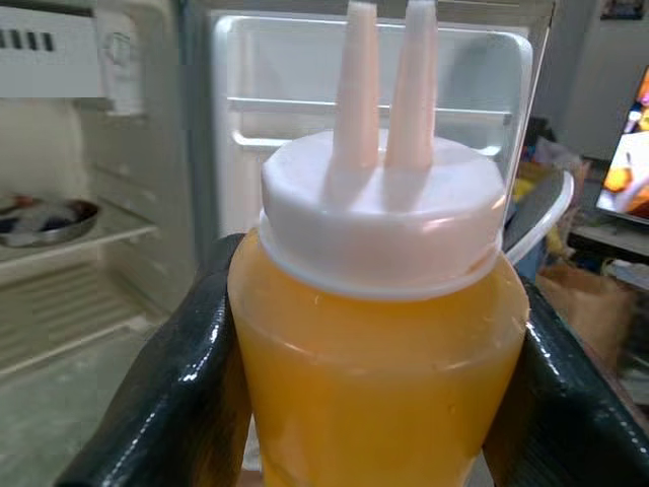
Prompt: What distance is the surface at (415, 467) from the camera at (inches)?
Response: Approximately 2.6 in

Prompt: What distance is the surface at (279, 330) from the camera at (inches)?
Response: Approximately 2.3 in

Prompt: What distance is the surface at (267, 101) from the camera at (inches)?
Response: Approximately 17.6 in

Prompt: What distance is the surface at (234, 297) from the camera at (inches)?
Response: Approximately 2.5 in

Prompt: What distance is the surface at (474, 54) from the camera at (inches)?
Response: Approximately 19.0 in

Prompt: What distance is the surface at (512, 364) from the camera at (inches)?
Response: Approximately 2.4 in

